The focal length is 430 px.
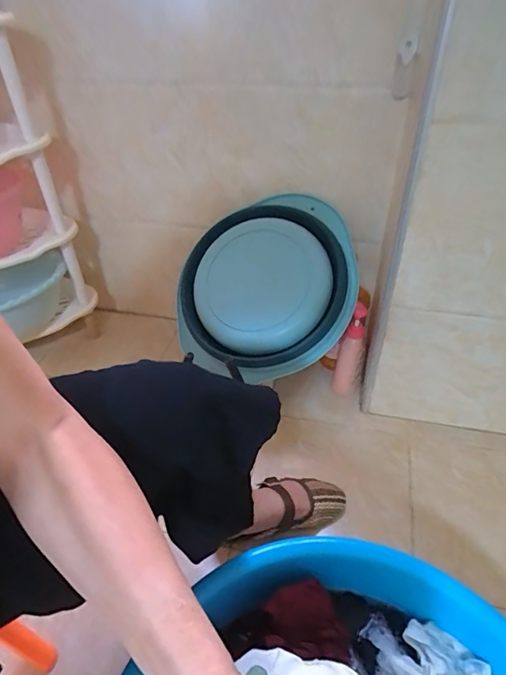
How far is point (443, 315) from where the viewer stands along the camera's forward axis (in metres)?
0.75

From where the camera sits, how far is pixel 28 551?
1.389 feet

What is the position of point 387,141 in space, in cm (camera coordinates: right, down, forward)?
(24.1, -35.2, 77.6)

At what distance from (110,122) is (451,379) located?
2.863 ft

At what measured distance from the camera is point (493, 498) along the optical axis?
2.574 ft

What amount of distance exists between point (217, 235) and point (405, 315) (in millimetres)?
407

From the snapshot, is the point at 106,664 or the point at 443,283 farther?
the point at 443,283

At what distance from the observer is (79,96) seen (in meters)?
0.89

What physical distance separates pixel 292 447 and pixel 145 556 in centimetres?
63.2

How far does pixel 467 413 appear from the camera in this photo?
88.6 cm

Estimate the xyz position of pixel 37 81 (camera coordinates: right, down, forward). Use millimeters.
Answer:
(-442, -525, 883)

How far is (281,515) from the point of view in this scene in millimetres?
711

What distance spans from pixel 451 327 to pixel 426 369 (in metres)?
0.11

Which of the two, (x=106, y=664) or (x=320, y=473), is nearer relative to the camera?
(x=106, y=664)

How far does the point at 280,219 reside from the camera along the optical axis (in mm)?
869

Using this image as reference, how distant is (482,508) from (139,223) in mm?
948

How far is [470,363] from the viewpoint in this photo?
80.7 centimetres

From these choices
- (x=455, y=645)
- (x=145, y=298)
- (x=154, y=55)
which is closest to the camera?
(x=455, y=645)

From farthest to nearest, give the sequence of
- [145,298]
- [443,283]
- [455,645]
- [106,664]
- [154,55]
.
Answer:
[145,298], [154,55], [443,283], [106,664], [455,645]

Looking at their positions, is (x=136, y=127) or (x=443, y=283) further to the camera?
(x=136, y=127)

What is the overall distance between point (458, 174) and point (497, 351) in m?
0.34

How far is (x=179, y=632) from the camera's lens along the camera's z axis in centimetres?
24.8

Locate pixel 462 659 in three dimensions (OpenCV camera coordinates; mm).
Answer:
(244, 376, 503)
